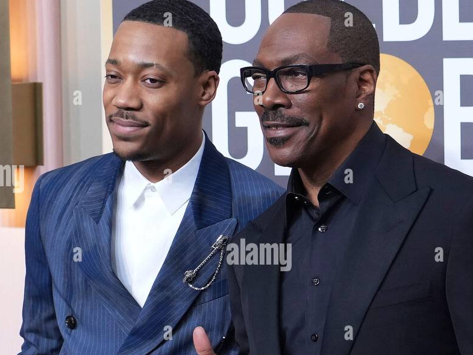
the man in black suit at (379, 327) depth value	1.95 metres.
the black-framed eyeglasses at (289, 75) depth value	2.02 metres.
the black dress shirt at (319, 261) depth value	2.02 metres.
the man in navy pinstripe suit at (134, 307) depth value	2.17 metres.
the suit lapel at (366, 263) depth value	1.97 metres.
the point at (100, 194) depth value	2.23 metres.
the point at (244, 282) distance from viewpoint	2.07 metres.
